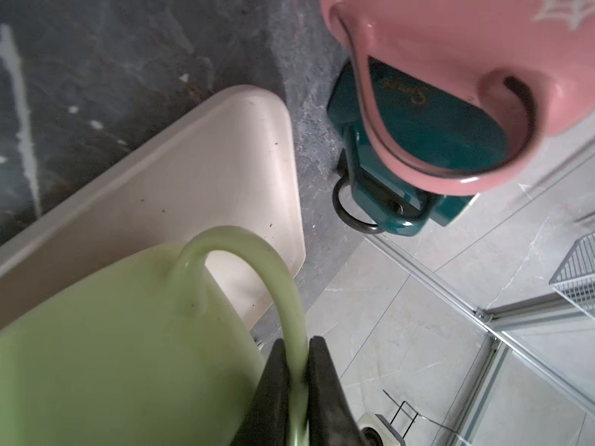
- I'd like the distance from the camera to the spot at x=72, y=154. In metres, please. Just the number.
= 0.083
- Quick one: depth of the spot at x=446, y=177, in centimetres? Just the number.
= 8.3
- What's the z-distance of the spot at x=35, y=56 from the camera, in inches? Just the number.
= 2.5
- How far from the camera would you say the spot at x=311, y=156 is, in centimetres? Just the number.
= 21.3
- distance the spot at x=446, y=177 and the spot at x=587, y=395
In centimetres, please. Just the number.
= 101.4
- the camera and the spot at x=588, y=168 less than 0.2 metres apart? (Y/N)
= N
